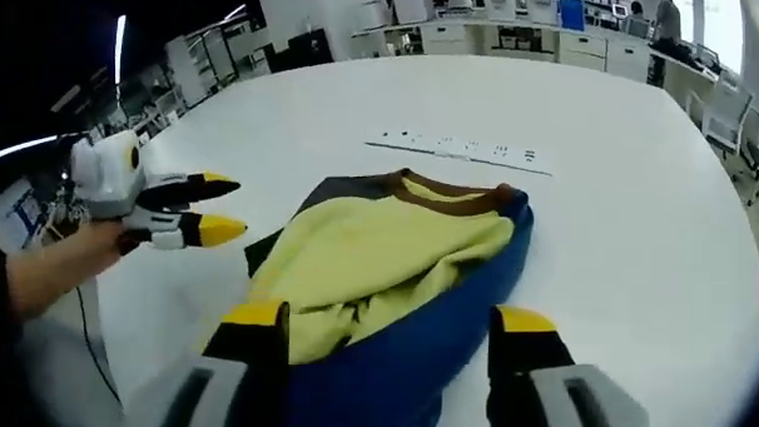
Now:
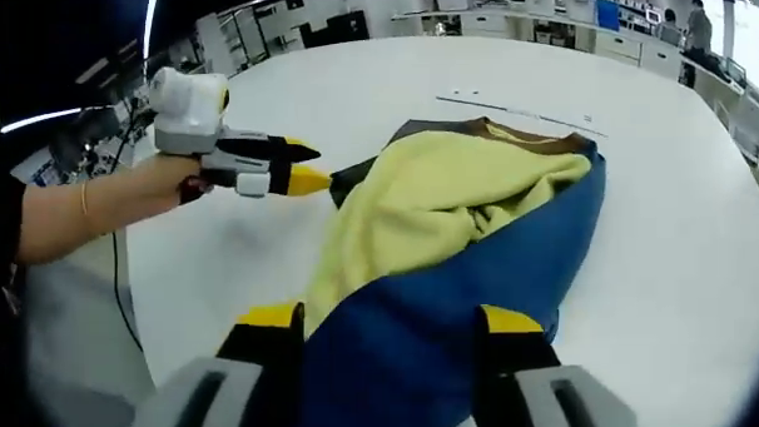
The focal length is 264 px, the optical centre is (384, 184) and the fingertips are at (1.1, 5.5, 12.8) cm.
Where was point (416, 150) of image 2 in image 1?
[318, 225]
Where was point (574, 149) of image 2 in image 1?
[499, 207]
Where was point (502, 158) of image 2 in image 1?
[410, 228]
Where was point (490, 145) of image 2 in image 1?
[400, 212]
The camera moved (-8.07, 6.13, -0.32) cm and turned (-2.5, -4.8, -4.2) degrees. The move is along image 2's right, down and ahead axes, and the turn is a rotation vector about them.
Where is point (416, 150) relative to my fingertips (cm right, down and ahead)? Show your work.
Same point in image 1: (318, 225)
Lens distortion: small
Without the rotation = (318, 225) rotated by (2.5, 4.8, 4.2) degrees = (339, 209)
Disparity in x = 339 - 416 = -77 px
Pixels from centre = 339 - 384 = -45 px
Depth = (focal length * move right - pixels from centre * move ahead) / disparity = (264 * (-8.07) - (-45) * (-0.32)) / (-77) = (-2130.48 - 14.4) / (-77) = -2144.88 / (-77) = 27.9 cm
Right of the camera = (x - centre x) * depth / focal length = (416 - 384) * 27.9 / 264 = 3.4 cm
Down from the camera = (y - centre y) * depth / focal length = (150 - 184) * 27.9 / 264 = -3.6 cm
From the fingertips = (right, down, depth) - fingertips = (3.4, -3.6, 27.9) - (1.1, 5.5, 12.8) = (2.3, -9.1, 15.1) cm
If I closed now, would that point be between the fingertips? no
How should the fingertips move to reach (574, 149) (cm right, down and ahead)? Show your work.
Same point in image 1: (499, 207)
Lens distortion: too large to triangulate
Depth by eye ~ 24.2 cm
Right of the camera ~ 21.6 cm
Down from the camera ~ -4.0 cm
From the fingertips = (right, down, depth) - fingertips = (21.6, -4.0, 24.2) - (1.1, 5.5, 12.8) = (20.5, -9.5, 11.4) cm
If I closed now, would that point be between the fingertips? no
